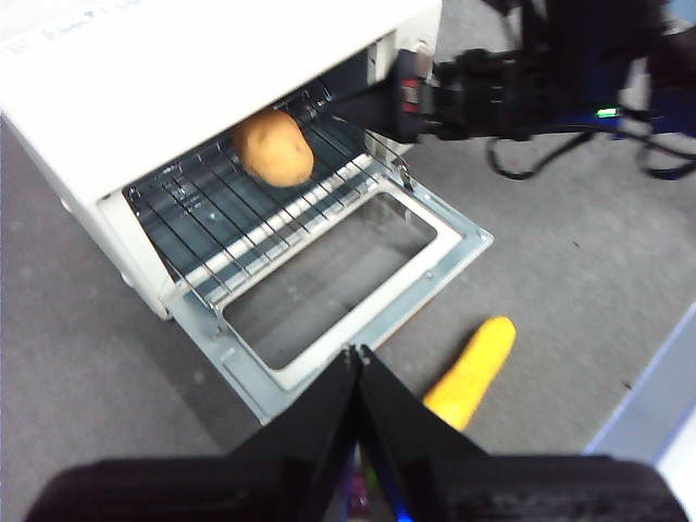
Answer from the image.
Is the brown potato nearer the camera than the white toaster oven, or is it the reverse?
the white toaster oven
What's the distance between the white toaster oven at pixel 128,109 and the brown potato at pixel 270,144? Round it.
about 0.12 meters
